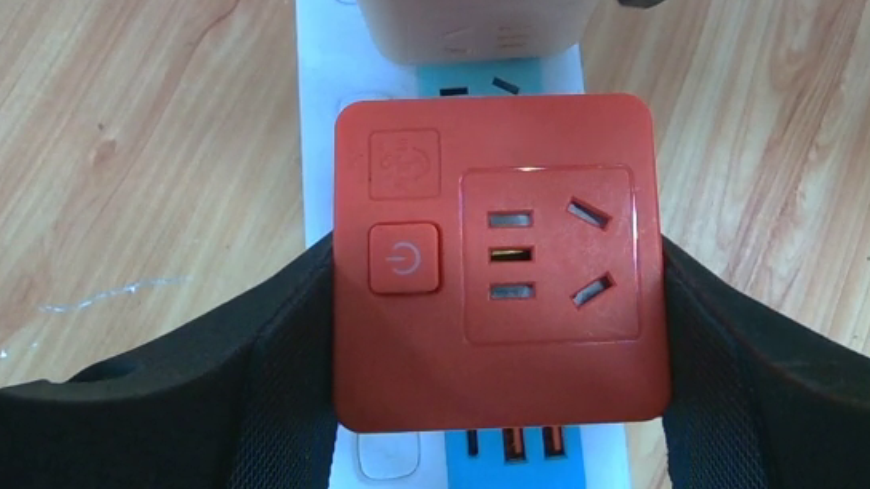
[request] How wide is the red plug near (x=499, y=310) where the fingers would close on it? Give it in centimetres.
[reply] 5.8
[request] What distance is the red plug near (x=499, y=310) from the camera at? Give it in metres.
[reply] 0.121
